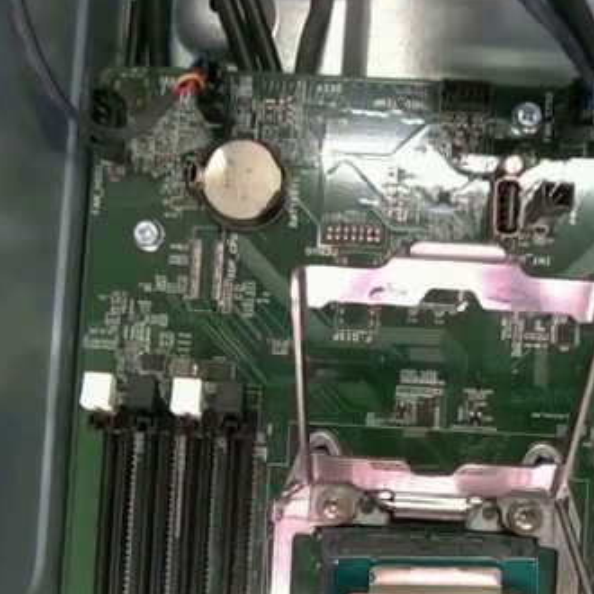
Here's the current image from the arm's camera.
Q: How far away does the silver hinge bracket sit from the point where this was shot? [centimetres]
A: 17.1cm
Q: How far away does the green motherboard sit from the point where this was shot? [centimetres]
A: 18.0cm
Q: How far away does the coin cell battery sit from the point where this was shot? [centimetres]
A: 17.5cm
Q: open gripper how much for the coin cell battery? [centimetres]
A: 2.1cm
